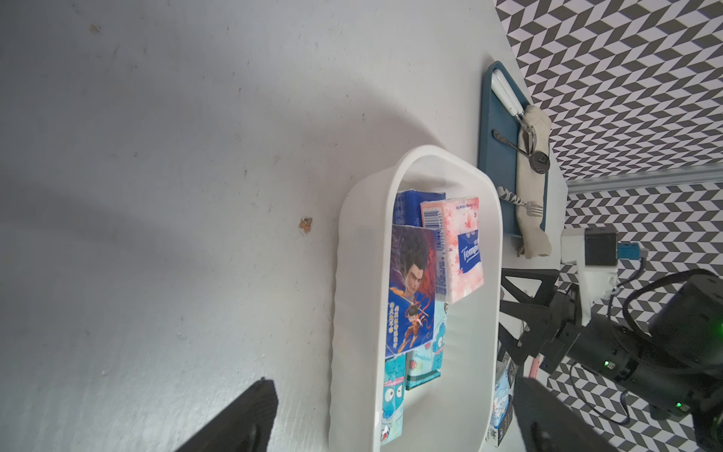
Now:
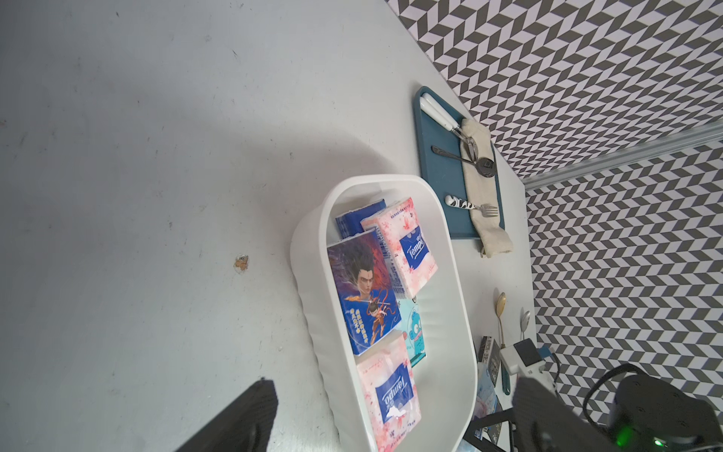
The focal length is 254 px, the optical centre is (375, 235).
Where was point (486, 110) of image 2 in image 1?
[549, 99]
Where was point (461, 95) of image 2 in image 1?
[526, 78]
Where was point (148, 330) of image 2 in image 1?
[217, 278]
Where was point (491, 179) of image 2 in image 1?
[542, 175]
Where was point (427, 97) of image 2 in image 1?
[499, 75]
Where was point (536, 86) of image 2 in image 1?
[613, 80]
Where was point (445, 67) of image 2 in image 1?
[518, 43]
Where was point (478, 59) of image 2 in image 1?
[557, 39]
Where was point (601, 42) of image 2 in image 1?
[707, 39]
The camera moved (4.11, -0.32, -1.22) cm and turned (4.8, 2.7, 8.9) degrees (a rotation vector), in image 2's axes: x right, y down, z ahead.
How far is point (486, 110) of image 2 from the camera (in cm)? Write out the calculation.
Same point in image 1: (549, 99)
Lens distortion: small, but non-square pixels can throw off triangulation
Depth by eye ≈ 57.2 cm
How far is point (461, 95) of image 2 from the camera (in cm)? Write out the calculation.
Same point in image 1: (526, 78)
Lens distortion: small, but non-square pixels can throw off triangulation
Depth by eye ≈ 53.3 cm
